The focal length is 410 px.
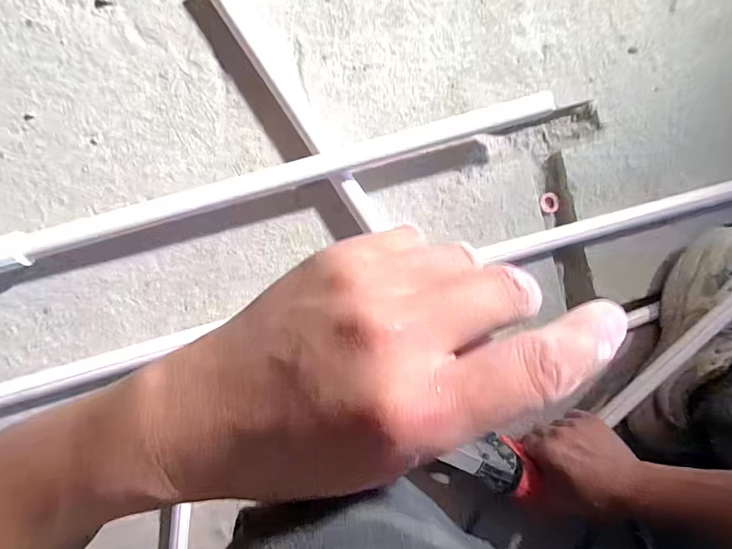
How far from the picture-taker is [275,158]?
0.483m

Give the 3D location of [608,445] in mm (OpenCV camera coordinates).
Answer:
(260, 183, 442)

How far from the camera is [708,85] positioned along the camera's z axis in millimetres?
539

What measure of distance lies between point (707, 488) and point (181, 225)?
0.580m

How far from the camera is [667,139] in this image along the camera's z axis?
0.538m

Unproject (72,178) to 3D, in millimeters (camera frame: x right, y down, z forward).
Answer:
(-324, -107, 455)

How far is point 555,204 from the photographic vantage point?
1.782ft

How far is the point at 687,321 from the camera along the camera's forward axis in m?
0.505

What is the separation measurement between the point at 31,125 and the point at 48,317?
21.0 cm

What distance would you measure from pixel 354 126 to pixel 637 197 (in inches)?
14.80

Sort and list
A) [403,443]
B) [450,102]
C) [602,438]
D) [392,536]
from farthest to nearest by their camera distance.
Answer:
[450,102] → [602,438] → [392,536] → [403,443]

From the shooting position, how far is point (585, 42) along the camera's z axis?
51.4 cm

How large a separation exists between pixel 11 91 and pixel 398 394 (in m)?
0.554

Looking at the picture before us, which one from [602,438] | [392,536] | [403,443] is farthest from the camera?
[602,438]

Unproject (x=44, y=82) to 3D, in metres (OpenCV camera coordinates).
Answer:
(-0.346, -0.206, 0.443)

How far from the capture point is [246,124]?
18.74 inches

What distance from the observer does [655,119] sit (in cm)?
53.6

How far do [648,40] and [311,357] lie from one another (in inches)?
24.97

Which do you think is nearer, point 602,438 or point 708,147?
point 602,438

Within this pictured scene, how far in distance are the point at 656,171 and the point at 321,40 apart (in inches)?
17.90

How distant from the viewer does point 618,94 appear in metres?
0.526

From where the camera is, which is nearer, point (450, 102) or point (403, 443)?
point (403, 443)

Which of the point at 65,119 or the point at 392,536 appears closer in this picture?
the point at 392,536
